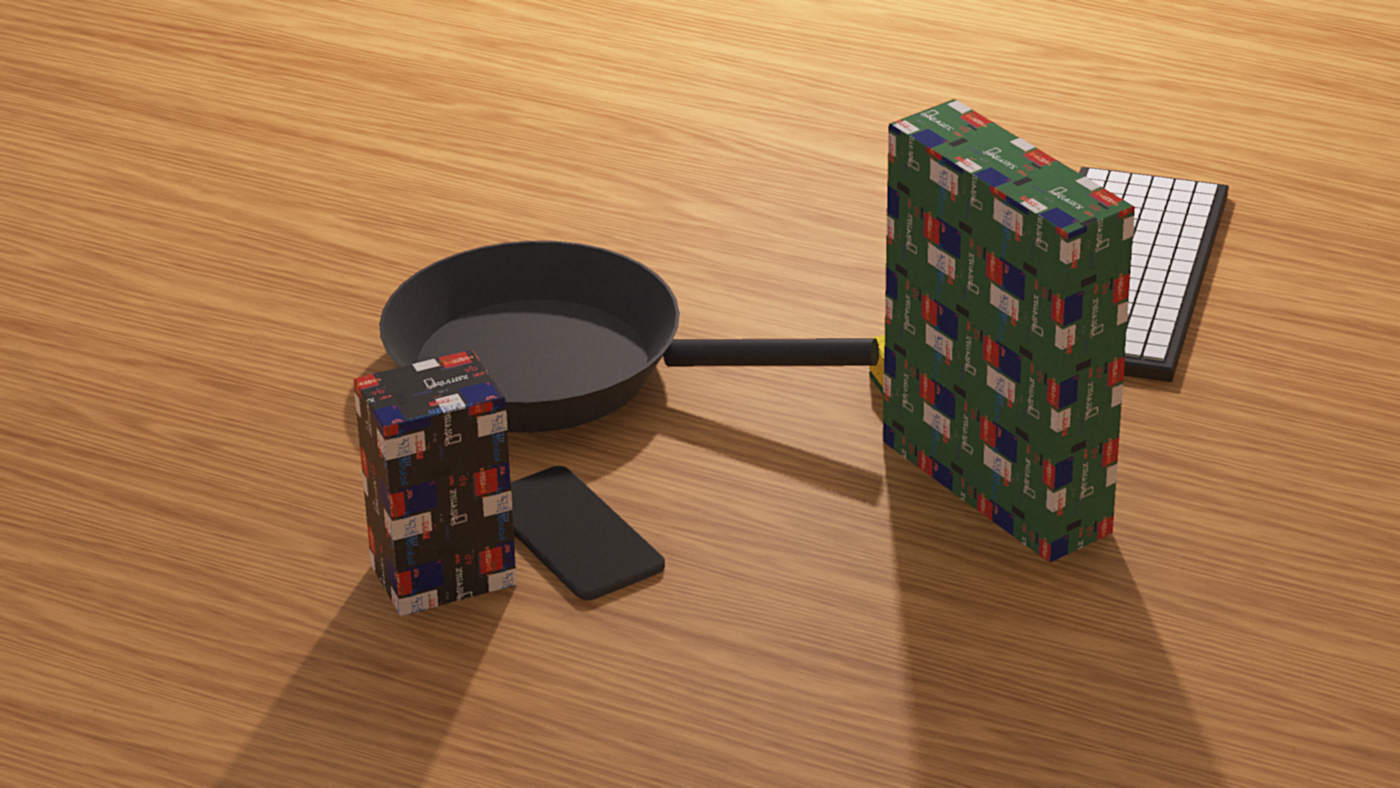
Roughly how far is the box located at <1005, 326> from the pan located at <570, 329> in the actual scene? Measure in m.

Around 0.46 m.

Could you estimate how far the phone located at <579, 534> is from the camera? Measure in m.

Around 2.34 m.

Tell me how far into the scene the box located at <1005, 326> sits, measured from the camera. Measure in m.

Around 2.26 m.

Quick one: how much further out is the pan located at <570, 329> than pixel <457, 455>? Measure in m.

Around 0.36 m.

